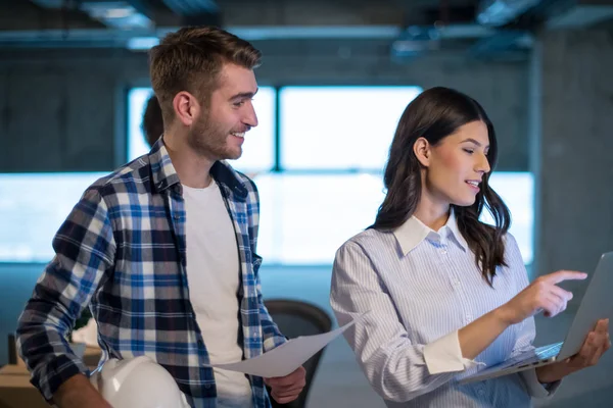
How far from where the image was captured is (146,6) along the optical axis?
7.62 m

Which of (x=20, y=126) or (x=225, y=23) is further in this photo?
(x=20, y=126)

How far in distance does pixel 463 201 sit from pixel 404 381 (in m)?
0.44

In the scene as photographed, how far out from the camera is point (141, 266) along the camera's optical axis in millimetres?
1468

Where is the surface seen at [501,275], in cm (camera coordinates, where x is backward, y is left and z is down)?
(-176, -45, 17)

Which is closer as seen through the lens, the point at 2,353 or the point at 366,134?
the point at 2,353

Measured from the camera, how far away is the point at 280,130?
10953 mm

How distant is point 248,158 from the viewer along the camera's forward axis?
11.0m

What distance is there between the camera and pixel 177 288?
1.50 m

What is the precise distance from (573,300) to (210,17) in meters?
4.72

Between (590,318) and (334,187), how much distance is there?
9237 mm

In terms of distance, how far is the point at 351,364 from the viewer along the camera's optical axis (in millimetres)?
5465

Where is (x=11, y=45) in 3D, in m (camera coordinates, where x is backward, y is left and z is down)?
(-9.67, 3.79, -2.04)

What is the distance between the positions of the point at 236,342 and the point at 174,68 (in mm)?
597

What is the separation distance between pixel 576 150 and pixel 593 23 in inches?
46.6

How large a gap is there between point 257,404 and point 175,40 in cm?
81

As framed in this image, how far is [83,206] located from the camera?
1.40 metres

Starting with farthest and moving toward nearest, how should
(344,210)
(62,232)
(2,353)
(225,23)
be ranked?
(344,210), (225,23), (2,353), (62,232)

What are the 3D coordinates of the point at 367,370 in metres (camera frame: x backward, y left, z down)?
(-1.59, -0.13, 0.35)

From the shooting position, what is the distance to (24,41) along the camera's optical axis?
363 inches

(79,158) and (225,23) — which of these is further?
(79,158)

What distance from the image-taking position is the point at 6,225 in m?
11.1

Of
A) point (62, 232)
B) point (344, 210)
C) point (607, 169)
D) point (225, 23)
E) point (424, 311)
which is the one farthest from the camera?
point (344, 210)
